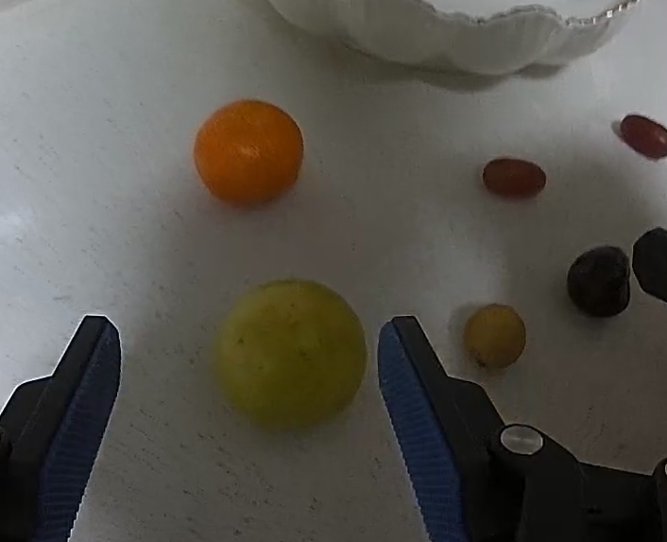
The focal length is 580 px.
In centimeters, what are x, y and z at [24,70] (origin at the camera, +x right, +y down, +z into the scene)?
(-18.1, -11.4, 29.1)

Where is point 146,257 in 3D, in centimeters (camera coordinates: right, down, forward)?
(-7.5, -0.4, 22.7)

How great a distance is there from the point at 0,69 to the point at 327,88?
198mm

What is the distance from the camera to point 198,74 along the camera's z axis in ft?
0.96

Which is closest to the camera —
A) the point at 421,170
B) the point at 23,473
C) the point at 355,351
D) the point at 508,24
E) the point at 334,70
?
the point at 23,473

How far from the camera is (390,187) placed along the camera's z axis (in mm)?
256

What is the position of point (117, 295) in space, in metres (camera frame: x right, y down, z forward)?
(-0.083, 0.011, 0.216)

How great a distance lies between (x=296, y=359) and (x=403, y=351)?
0.208 ft

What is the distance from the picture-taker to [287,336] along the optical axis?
16.8cm

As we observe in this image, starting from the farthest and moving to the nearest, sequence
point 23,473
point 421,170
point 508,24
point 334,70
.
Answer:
point 334,70, point 421,170, point 508,24, point 23,473

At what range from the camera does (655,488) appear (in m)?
0.07

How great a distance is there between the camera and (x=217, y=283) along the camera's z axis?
0.22m

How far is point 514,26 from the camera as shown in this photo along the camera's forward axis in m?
0.23

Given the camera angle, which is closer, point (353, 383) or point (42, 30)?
point (353, 383)

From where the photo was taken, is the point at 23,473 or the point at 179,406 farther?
the point at 179,406

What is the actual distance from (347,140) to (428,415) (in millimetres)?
198

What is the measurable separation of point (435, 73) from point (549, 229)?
0.374 ft

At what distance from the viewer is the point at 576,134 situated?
28.5 cm

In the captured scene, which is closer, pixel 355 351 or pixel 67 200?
pixel 355 351

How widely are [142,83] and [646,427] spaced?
29.1cm

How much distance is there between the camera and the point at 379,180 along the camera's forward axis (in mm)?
258

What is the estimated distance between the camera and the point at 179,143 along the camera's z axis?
264mm
